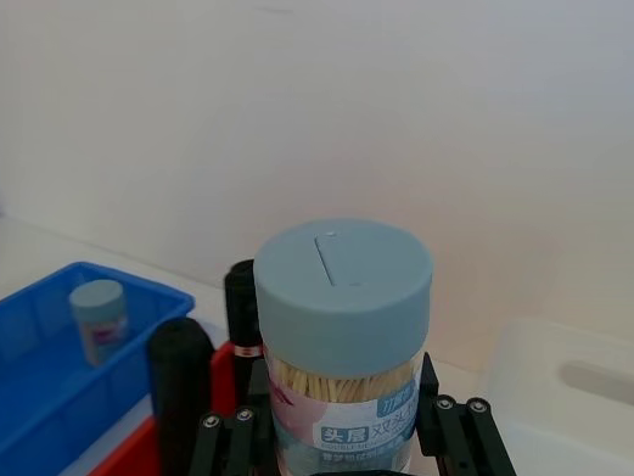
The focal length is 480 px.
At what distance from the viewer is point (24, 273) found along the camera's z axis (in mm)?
682

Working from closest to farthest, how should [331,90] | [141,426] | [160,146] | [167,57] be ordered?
[141,426], [331,90], [167,57], [160,146]

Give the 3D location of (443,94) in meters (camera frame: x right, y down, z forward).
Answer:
(0.113, -0.128, 0.421)

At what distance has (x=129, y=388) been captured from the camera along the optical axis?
456 millimetres

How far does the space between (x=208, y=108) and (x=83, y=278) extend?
246 mm

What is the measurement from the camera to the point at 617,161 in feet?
1.237

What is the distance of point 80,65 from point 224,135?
8.94 inches

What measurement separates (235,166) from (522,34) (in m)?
0.331

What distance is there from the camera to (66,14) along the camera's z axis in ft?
1.917

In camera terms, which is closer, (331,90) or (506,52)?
(506,52)

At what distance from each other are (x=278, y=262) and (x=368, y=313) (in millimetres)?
29

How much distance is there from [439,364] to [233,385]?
23.3 centimetres

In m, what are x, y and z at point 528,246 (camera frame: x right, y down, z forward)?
(0.197, 0.008, 0.440)

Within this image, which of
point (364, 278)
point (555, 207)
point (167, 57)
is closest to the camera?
point (364, 278)

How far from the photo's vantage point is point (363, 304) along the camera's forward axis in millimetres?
107

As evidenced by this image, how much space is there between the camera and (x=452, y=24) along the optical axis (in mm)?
395

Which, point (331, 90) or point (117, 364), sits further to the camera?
point (331, 90)

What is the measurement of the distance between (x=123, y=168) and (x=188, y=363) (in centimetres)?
43.0

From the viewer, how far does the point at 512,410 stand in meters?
0.448

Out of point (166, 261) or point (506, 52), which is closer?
point (506, 52)

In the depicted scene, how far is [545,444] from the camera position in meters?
0.431

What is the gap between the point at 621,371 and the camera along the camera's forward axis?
39.3cm

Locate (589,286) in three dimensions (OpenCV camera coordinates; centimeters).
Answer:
(24.8, 4.4, 42.8)
